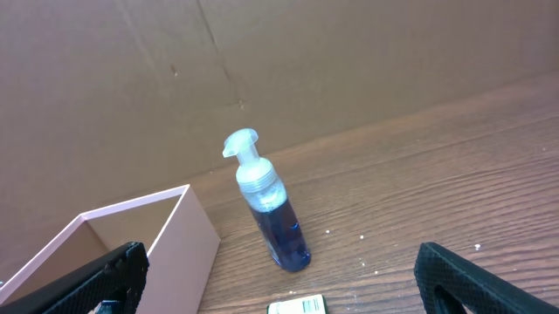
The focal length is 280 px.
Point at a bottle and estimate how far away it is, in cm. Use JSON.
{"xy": [260, 184], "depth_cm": 28.6}
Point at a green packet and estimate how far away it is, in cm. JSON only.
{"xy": [311, 301], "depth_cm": 25.4}
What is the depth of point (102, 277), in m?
0.074
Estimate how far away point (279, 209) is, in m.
0.295
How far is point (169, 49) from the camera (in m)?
0.548
